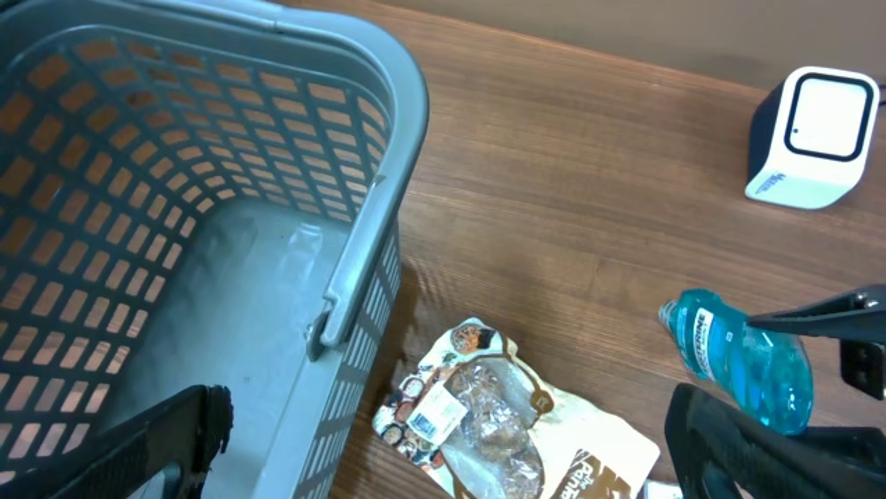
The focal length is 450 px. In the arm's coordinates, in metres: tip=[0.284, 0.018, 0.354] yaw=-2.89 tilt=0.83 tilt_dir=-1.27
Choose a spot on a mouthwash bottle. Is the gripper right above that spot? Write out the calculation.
Mouthwash bottle: pixel (749, 358)
Where the gripper would land: (458, 422)
Offset right in the image ~ 0.189 m
Offset up in the image ~ 0.038 m
Image right, in the arm's axes = (cos(yaw), sin(yaw)) = (cos(-2.89), sin(-2.89)) = (-0.969, -0.249)
Image up, in the arm's axes = (-sin(yaw), cos(yaw)) = (0.249, -0.969)
Move = offset right * image right + offset up * image up = 0.189 * (-0.969, -0.249) + 0.038 * (0.249, -0.969) = (-0.174, -0.084) m
Goal = tip + move = (0.284, 0.018) + (-0.174, -0.084) = (0.110, -0.066) m
Distance to move = sqrt((-0.174)**2 + (-0.084)**2) = 0.193 m
Lined up (within 0.02 m)? 0.193 >= 0.02, so no
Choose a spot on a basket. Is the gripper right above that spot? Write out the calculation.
Basket: pixel (213, 119)
Where the gripper would land: (458, 422)
Offset right in the image ~ -0.200 m
Offset up in the image ~ 0.229 m
Image right, in the arm's axes = (cos(yaw), sin(yaw)) = (cos(-2.89), sin(-2.89)) = (-0.969, -0.249)
Image up, in the arm's axes = (-sin(yaw), cos(yaw)) = (0.249, -0.969)
Move = offset right * image right + offset up * image up = -0.200 * (-0.969, -0.249) + 0.229 * (0.249, -0.969) = (0.251, -0.172) m
Goal = tip + move = (0.284, 0.018) + (0.251, -0.172) = (0.535, -0.154) m
Distance to move = sqrt(0.251**2 + (-0.172)**2) = 0.304 m
Lined up (within 0.02 m)? 0.304 >= 0.02, so no
